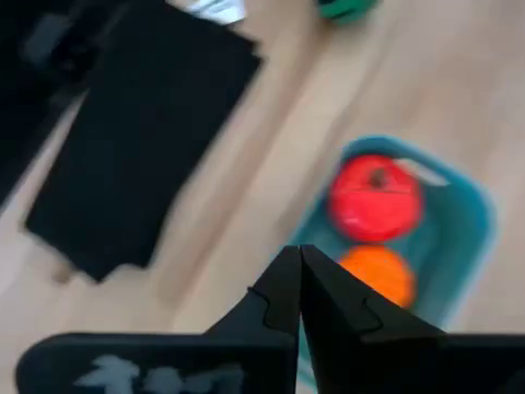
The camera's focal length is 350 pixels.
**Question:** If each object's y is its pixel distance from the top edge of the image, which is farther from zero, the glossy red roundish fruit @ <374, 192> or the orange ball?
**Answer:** the orange ball

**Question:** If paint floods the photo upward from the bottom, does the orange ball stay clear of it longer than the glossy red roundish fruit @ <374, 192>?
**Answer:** no

